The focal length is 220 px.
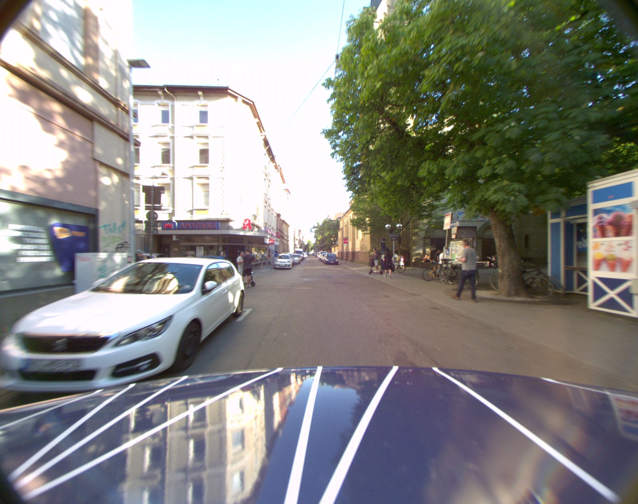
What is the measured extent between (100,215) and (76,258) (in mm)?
1267

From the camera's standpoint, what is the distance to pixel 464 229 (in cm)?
2343

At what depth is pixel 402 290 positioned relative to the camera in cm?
964

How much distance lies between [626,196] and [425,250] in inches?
763

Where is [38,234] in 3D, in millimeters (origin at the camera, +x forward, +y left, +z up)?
(4736, 5964, 430)

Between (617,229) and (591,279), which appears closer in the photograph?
(617,229)

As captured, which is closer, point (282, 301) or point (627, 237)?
point (627, 237)

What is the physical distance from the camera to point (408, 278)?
14511mm

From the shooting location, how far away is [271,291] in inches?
384

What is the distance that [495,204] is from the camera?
222 inches

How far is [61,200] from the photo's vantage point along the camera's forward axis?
199 inches

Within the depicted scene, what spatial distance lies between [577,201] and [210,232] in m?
18.9

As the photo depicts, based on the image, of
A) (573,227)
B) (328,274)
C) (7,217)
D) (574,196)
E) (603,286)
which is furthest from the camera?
(328,274)

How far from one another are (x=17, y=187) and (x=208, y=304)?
446 cm

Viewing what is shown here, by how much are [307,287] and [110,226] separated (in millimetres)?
7428

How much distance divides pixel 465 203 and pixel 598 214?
2.65 meters

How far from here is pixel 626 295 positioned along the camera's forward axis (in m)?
4.61

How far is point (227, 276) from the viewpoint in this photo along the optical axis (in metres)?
5.19

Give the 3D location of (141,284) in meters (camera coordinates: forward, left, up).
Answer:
(4.36, 3.47, -0.59)

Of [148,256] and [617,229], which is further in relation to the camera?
[148,256]

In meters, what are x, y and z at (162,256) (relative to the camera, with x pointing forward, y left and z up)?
(15.83, 11.14, -0.17)

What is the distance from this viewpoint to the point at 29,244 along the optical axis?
4.55 m

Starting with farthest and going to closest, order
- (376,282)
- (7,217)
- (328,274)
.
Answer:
(328,274), (376,282), (7,217)
